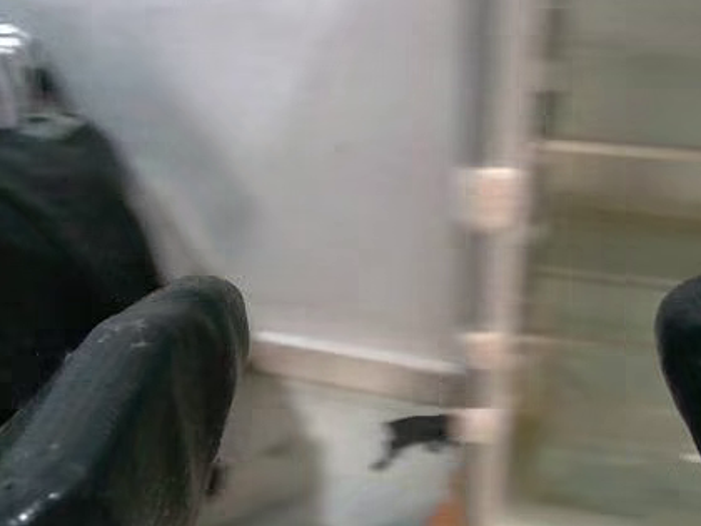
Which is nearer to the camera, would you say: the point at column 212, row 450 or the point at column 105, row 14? point at column 212, row 450
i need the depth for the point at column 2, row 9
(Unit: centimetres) 102.2
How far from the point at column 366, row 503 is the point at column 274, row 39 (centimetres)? 66.8
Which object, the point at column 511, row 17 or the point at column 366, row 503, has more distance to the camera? point at column 366, row 503
